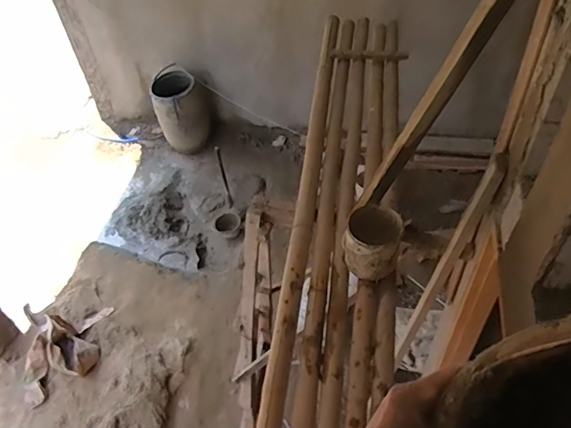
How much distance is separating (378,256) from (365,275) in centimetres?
11.0

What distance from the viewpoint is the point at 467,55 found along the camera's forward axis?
1.251 m

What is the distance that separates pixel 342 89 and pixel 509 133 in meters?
1.199

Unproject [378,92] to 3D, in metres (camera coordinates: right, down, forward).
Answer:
(0.474, -0.621, 2.482)

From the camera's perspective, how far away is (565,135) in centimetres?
108.3

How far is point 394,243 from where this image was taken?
1546 mm

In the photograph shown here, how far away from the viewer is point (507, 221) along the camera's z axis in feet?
4.947

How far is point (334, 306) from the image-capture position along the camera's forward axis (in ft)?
5.272

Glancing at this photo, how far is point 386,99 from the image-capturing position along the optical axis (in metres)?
2.388

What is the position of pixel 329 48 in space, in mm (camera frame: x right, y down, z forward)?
(250, -940, 2767)

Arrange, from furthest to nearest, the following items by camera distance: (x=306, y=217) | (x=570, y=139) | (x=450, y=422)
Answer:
(x=306, y=217) → (x=570, y=139) → (x=450, y=422)

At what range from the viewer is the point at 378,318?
5.335 ft

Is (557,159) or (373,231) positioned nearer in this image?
(557,159)

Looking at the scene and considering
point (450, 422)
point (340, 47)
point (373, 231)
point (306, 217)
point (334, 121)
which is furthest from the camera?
point (340, 47)

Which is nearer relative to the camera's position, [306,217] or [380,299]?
[380,299]

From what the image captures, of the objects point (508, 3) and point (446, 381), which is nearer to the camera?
point (446, 381)

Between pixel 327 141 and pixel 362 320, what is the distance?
1.076m

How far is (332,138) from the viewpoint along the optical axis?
243.9 centimetres

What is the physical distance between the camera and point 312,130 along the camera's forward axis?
2260 millimetres

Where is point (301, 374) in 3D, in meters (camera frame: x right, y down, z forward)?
(0.048, 0.480, 1.454)

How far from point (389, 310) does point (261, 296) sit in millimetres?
1328

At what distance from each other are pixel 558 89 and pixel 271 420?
1.184m

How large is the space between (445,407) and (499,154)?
4.613 feet
